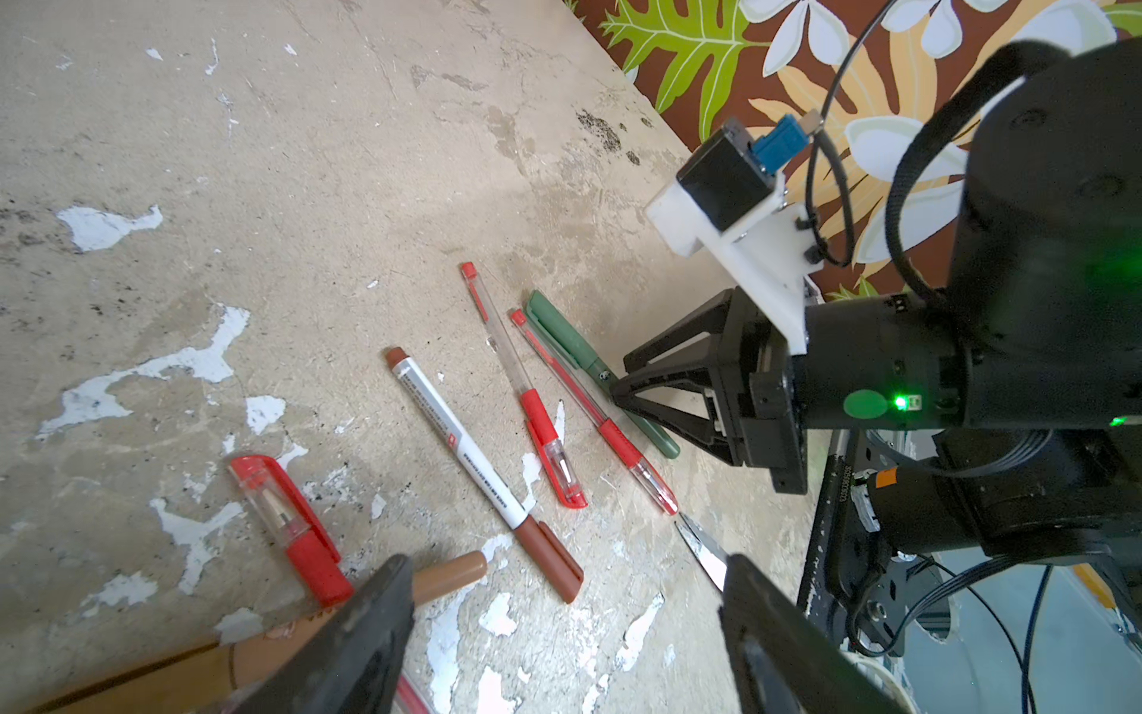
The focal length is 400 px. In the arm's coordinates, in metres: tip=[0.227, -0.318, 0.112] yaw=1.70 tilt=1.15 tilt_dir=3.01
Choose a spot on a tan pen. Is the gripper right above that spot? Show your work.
Tan pen: at (444, 572)
Where the gripper would land: (451, 611)
Offset right in the image ≈ -0.011 m
Offset up in the image ≈ 0.010 m
Image right, in the arm's axes = (cos(yaw), sin(yaw)) = (cos(1.70), sin(1.70)) = (-0.129, 0.992)
Image up, in the arm's axes = (-sin(yaw), cos(yaw)) = (-0.992, -0.129)
Move = offset right × image right + offset up × image up = -0.011 × (-0.129, 0.992) + 0.010 × (-0.992, -0.129) = (-0.009, -0.012) m
Target = tip + move = (0.227, -0.318) + (-0.009, -0.012) = (0.218, -0.330) m
Length of the move = √((-0.009)² + (-0.012)²) = 0.015 m
Lined up (within 0.02 m)? 0.015 < 0.02, so yes
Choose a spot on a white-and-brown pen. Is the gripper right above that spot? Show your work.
White-and-brown pen: at (456, 432)
Where the gripper would land: (451, 611)
Offset right in the image ≈ -0.012 m
Offset up in the image ≈ 0.067 m
Image right, in the arm's axes = (cos(yaw), sin(yaw)) = (cos(1.70), sin(1.70)) = (-0.129, 0.992)
Image up, in the arm's axes = (-sin(yaw), cos(yaw)) = (-0.992, -0.129)
Move = offset right × image right + offset up × image up = -0.012 × (-0.129, 0.992) + 0.067 × (-0.992, -0.129) = (-0.065, -0.021) m
Target = tip + move = (0.227, -0.318) + (-0.065, -0.021) = (0.162, -0.339) m
Length of the move = √((-0.065)² + (-0.021)²) = 0.068 m
Lined up (within 0.02 m)? 0.068 ≥ 0.02, so no
